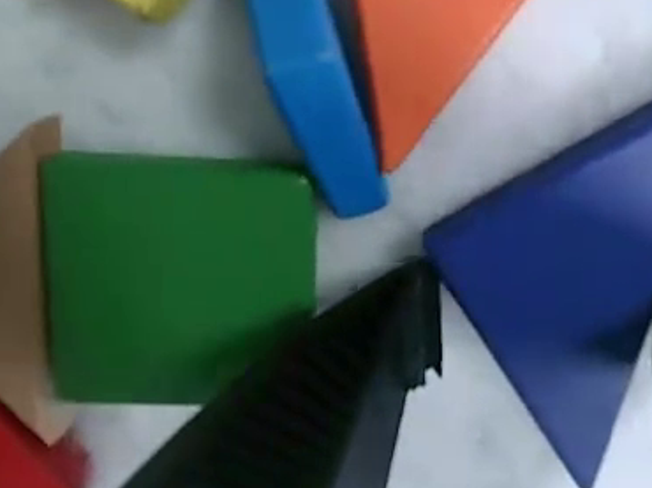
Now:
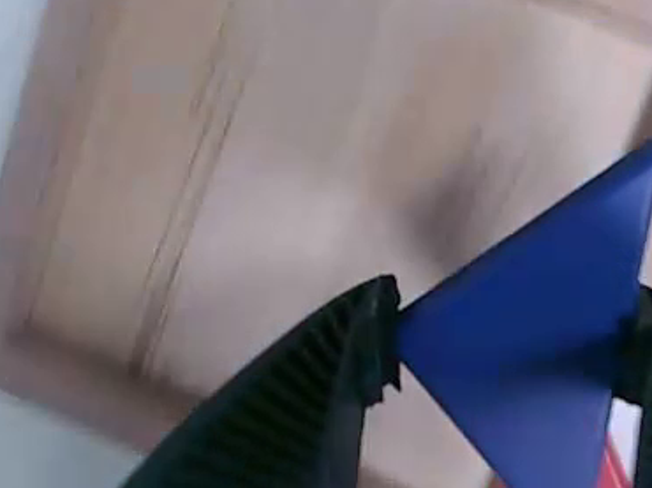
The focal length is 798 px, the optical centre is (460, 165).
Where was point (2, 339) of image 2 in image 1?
out of view
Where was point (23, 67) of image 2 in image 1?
out of view
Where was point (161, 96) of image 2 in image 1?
out of view
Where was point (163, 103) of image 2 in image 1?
out of view
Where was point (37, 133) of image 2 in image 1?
out of view
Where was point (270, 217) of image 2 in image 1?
out of view
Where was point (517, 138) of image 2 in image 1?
out of view
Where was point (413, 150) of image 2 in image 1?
out of view
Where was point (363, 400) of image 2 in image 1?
on the gripper
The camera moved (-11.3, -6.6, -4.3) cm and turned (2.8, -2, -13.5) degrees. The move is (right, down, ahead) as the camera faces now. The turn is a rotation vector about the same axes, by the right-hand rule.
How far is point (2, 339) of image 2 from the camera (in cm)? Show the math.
Match in image 1: out of view, so can't triangulate
Depth by eye: about 16.3 cm
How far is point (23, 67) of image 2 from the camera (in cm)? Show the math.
Match in image 1: out of view, so can't triangulate
Depth by eye: about 15.7 cm
